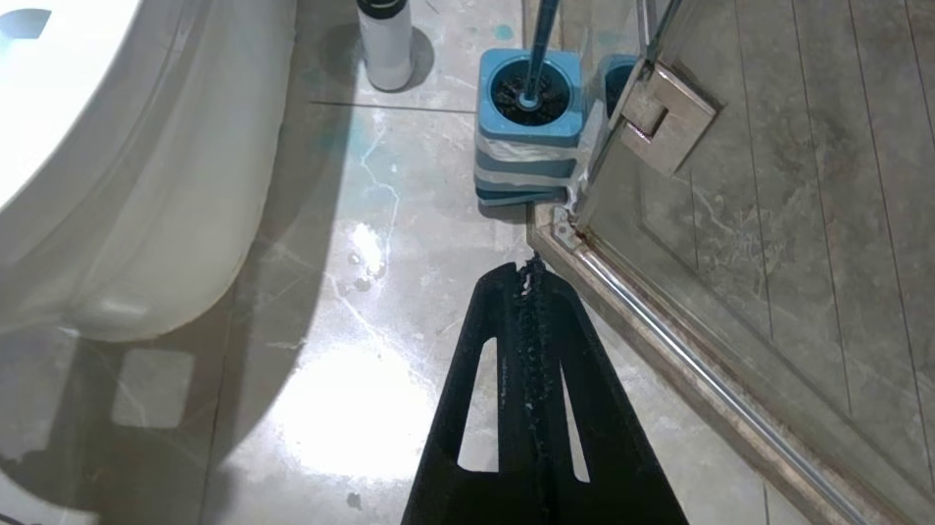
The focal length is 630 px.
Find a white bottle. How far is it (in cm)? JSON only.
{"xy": [390, 23], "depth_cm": 67.4}
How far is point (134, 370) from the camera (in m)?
0.669
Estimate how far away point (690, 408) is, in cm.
65.0
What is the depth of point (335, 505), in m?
0.625
